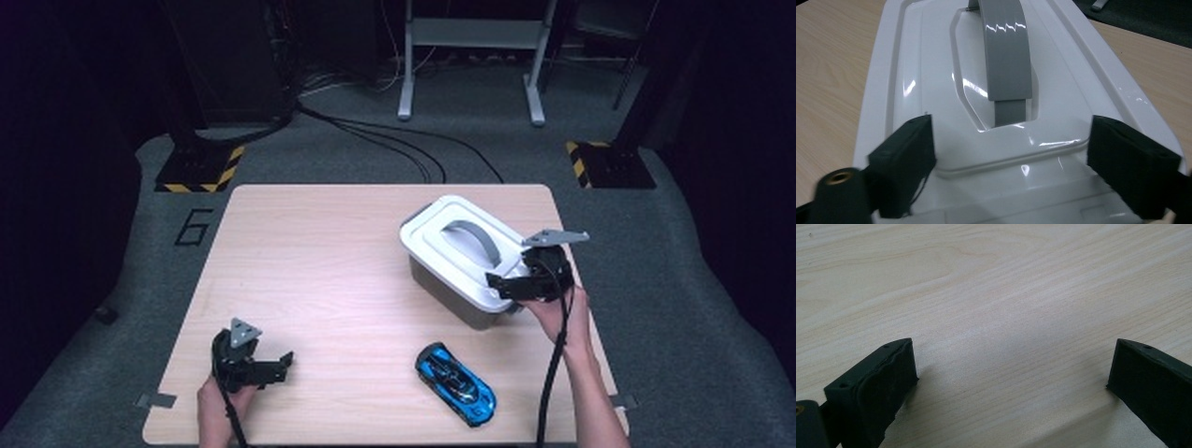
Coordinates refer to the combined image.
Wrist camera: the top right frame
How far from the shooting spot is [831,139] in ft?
0.870

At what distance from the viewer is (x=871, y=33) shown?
38.7 centimetres

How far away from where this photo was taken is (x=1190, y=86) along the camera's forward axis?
11.33 inches

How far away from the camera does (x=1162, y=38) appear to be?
4.059ft

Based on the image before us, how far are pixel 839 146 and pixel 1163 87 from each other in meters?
0.449

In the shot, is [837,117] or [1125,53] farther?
[1125,53]

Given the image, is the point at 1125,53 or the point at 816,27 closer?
the point at 1125,53

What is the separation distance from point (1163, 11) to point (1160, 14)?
0.145 feet

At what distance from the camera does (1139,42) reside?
0.342 metres

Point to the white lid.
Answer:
(937, 70)

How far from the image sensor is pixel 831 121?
282 millimetres

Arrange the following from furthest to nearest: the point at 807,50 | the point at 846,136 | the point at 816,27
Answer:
the point at 816,27
the point at 807,50
the point at 846,136

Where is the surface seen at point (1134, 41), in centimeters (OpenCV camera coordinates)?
(24.1, -12.0, 34.4)

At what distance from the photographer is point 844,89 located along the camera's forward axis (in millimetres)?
313

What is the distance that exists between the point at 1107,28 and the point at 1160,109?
179mm

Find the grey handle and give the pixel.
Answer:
[1006,56]

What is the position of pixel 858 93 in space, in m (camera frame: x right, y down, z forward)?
(-0.206, -0.027, 0.307)

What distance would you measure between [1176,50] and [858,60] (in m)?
0.532

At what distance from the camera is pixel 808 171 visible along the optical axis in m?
0.243
